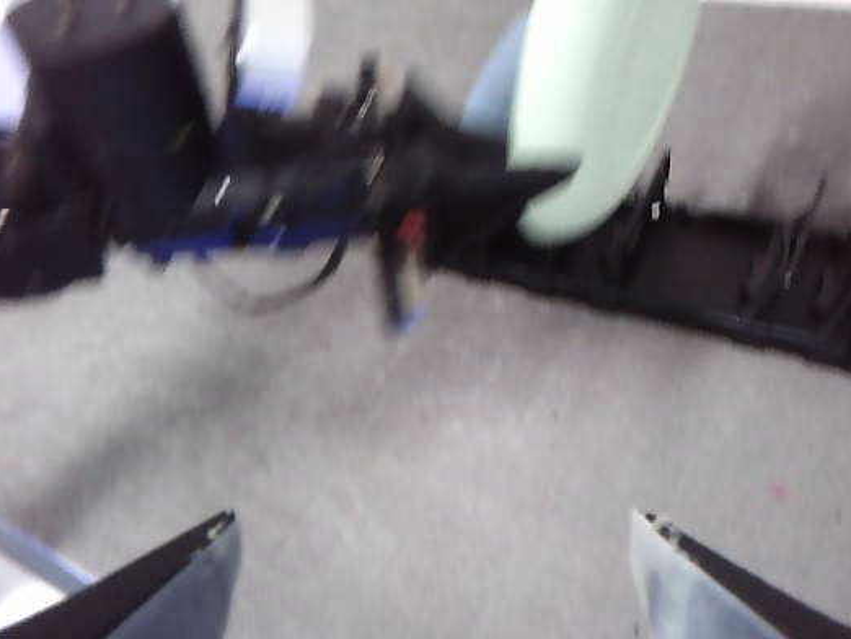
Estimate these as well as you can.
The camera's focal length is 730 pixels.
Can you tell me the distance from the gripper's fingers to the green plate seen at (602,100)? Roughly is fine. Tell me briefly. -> Measured at the fingertips, my distance to the green plate seen at (602,100) is 30 cm.
